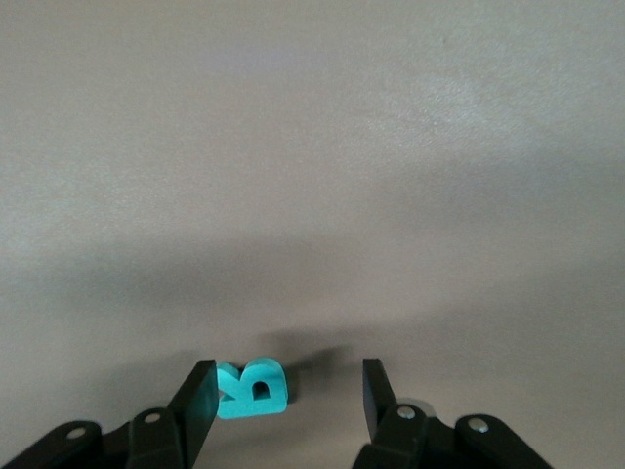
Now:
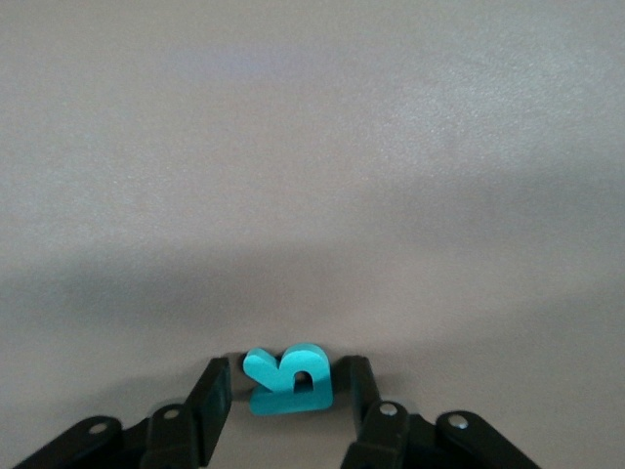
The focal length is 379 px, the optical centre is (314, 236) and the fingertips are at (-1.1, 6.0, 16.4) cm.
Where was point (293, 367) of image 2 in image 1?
[252, 379]
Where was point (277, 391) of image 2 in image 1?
[240, 398]
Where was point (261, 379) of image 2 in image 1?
[225, 389]
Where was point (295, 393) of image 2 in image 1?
[254, 400]
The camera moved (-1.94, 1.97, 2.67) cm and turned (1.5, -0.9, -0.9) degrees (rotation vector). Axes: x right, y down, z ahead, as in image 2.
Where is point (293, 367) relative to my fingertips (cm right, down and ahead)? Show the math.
In image 1: (252, 379)
Lens distortion: small
With the camera's turn undone = (252, 379) rotated by (-1.5, 0.9, 0.9) degrees = (255, 389)
Shift in x = 255 - 293 = -38 px
Pixels from centre = 255 - 314 = -59 px
Depth = (focal length * move right - pixels from centre * move ahead) / shift = (379 * (-1.94) - (-59) * 2.67) / (-38) = (-735.26 - (-157.53)) / (-38) = -577.73 / (-38) = 15.2 cm
Right of the camera = (x - centre x) * depth / focal length = (293 - 314) * 15.2 / 379 = -0.8 cm
Down from the camera = (y - centre y) * depth / focal length = (367 - 236) * 15.2 / 379 = 5.3 cm
From the fingertips = (right, down, depth) - fingertips = (-0.8, 5.3, 15.2) - (-1.1, 6.0, 16.4) = (0.3, -0.7, -1.2) cm
Would closing now pinch that exact spot? yes
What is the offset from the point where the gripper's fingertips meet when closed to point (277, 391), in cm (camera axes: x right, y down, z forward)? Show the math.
In image 1: (240, 398)
Lens distortion: small
With the camera's turn undone = (240, 398) rotated by (-1.5, 0.9, 0.9) degrees = (243, 408)
Shift in x = 243 - 277 = -34 px
Pixels from centre = 243 - 314 = -71 px
Depth = (focal length * move right - pixels from centre * move ahead) / shift = (379 * (-1.94) - (-71) * 2.67) / (-34) = (-735.26 - (-189.57)) / (-34) = -545.69 / (-34) = 16.0 cm
Right of the camera = (x - centre x) * depth / focal length = (277 - 314) * 16.0 / 379 = -1.6 cm
Down from the camera = (y - centre y) * depth / focal length = (391 - 236) * 16.0 / 379 = 6.5 cm
From the fingertips = (right, down, depth) - fingertips = (-1.6, 6.5, 16.0) - (-1.1, 6.0, 16.4) = (-0.5, 0.5, -0.4) cm
Would closing now pinch that exact spot? yes
